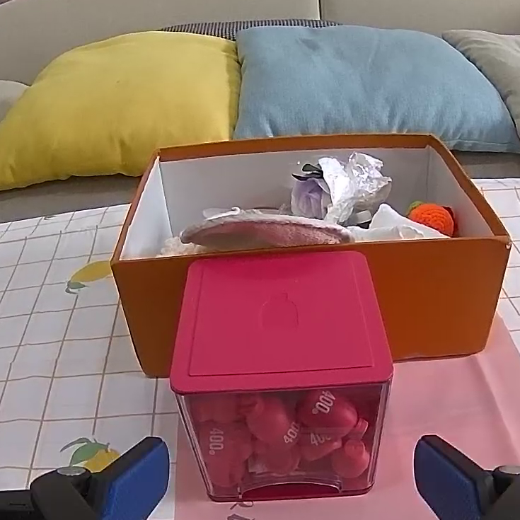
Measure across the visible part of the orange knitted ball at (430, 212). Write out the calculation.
Physical size ~ 4.2 cm
Opposite edges: (413, 205), (456, 225)
Size in pixels = sqrt((456 - 413)**2 + (225 - 205)**2) = 47 px
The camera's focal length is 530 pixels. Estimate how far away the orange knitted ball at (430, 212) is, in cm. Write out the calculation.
Depth = focal length * physical size / size in pixels = 530 * 4.2 / 47 = 47.4 cm
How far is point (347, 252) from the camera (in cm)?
34.6
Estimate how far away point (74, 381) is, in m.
0.42
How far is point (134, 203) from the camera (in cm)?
42.5
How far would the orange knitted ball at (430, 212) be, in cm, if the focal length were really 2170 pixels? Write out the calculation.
Depth = focal length * physical size / size in pixels = 2170 * 4.2 / 47 = 193.9 cm
